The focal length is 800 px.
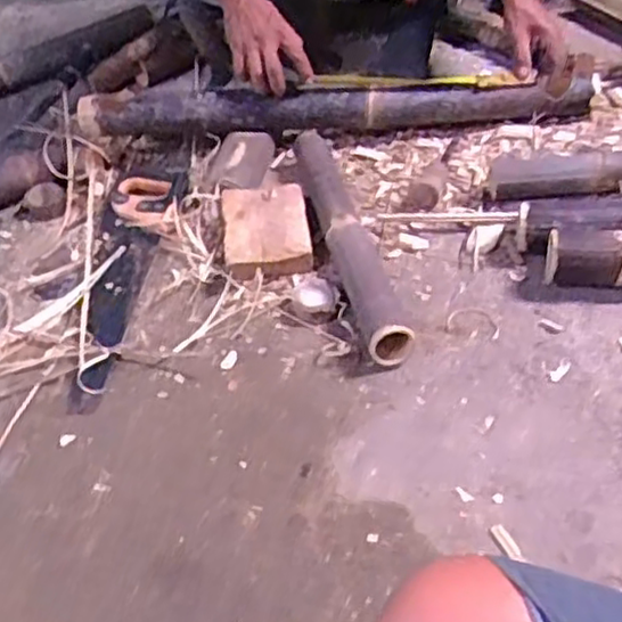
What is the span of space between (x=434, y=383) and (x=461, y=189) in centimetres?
38.3

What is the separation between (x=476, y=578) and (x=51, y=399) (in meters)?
0.613

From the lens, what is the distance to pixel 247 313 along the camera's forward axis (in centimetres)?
102.0

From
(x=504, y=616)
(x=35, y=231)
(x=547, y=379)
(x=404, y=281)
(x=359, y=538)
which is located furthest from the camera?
(x=35, y=231)

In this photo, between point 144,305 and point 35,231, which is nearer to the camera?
point 144,305

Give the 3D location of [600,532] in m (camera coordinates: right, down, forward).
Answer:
(0.267, 0.204, 0.724)

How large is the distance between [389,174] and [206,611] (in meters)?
0.732

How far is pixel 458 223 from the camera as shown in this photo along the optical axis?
1.104 m

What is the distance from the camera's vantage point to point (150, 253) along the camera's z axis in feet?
3.676

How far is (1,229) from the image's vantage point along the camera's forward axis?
47.60 inches

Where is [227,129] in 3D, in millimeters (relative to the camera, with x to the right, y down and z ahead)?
(-129, -280, 1245)

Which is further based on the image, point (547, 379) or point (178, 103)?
point (178, 103)

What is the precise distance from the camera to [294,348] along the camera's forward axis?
0.968 m

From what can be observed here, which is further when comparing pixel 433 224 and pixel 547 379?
pixel 433 224

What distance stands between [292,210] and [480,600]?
0.736 metres

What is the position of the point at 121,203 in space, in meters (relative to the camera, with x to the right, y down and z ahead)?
(-0.280, -0.158, 1.189)

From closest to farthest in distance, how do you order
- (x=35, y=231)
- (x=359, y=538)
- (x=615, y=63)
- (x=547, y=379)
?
1. (x=359, y=538)
2. (x=547, y=379)
3. (x=35, y=231)
4. (x=615, y=63)

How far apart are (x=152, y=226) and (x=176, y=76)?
1.525 ft

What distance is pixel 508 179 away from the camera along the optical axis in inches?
45.21

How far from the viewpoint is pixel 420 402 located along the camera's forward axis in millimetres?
880

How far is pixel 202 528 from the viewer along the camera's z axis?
78.9cm

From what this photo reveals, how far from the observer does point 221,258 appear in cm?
108.3

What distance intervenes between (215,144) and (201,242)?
0.203m
